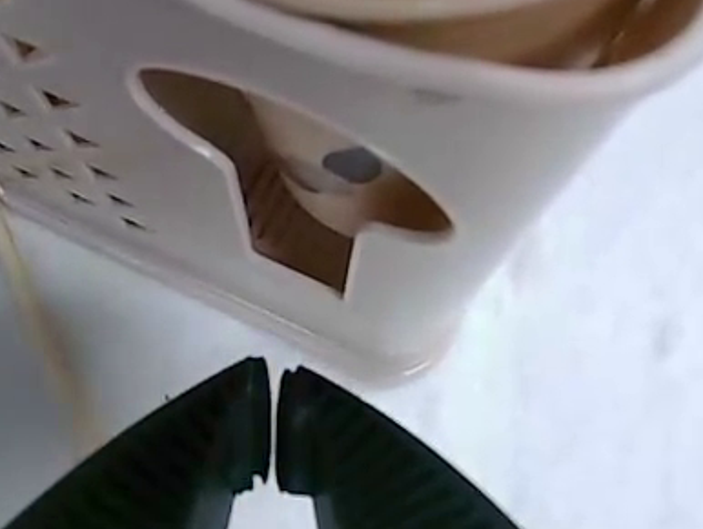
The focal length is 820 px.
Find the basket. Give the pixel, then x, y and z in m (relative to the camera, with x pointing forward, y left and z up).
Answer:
(270, 86), at (0.097, 0.009, 0.021)

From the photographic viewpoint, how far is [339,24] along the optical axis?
0.081 metres

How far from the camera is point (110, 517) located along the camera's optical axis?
0.315ft

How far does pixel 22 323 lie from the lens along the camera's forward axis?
225 millimetres

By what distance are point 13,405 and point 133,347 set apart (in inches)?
1.39

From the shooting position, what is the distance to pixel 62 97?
5.40 inches

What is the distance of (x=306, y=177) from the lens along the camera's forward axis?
0.139m

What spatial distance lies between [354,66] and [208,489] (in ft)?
0.187

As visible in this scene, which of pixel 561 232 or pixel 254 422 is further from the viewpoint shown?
pixel 561 232

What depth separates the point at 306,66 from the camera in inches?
3.47

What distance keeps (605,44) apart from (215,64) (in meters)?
0.044

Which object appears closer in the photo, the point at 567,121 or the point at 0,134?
the point at 567,121

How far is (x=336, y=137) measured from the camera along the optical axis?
0.374ft

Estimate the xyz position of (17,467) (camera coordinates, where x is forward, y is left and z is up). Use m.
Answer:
(0.213, 0.088, -0.054)

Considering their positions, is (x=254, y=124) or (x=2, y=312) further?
(x=2, y=312)

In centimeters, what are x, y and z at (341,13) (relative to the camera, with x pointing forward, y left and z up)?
(7.8, 0.1, 2.3)

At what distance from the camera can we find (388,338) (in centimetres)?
19.2

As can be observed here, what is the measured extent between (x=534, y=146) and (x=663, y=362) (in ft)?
0.530
